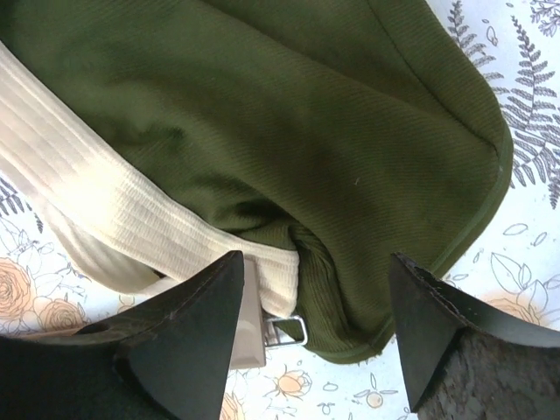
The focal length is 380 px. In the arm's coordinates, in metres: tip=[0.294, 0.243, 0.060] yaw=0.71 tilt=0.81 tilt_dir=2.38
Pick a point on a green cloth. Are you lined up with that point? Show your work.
Green cloth: at (301, 111)
Going straight down, the gripper lands at: (322, 244)
Error right in the picture ≈ -0.011 m
Error up in the picture ≈ 0.065 m
Picture right, in the arm's axes = (cos(yaw), sin(yaw)) = (cos(0.71), sin(0.71)) = (0.758, 0.652)
Picture up, in the arm's axes = (-sin(yaw), cos(yaw)) = (-0.652, 0.758)
Move = error right × picture right + error up × picture up = -0.011 × (0.758, 0.652) + 0.065 × (-0.652, 0.758) = (-0.051, 0.042) m
Target = tip + move = (0.294, 0.243) + (-0.051, 0.042) = (0.243, 0.285) m
Length of the move = √((-0.051)² + 0.042²) = 0.066 m
Lined up (within 0.02 m)? 0.066 ≥ 0.02, so no
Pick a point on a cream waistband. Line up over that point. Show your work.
Cream waistband: at (123, 229)
Going straight down, the gripper lands at: (322, 244)
Error right in the picture ≈ -0.096 m
Error up in the picture ≈ 0.007 m
Picture right, in the arm's axes = (cos(yaw), sin(yaw)) = (cos(0.71), sin(0.71)) = (0.758, 0.652)
Picture up, in the arm's axes = (-sin(yaw), cos(yaw)) = (-0.652, 0.758)
Move = error right × picture right + error up × picture up = -0.096 × (0.758, 0.652) + 0.007 × (-0.652, 0.758) = (-0.077, -0.057) m
Target = tip + move = (0.294, 0.243) + (-0.077, -0.057) = (0.217, 0.186) m
Length of the move = √((-0.077)² + (-0.057)²) = 0.096 m
Lined up to begin with (within 0.02 m)? 0.096 ≥ 0.02, so no
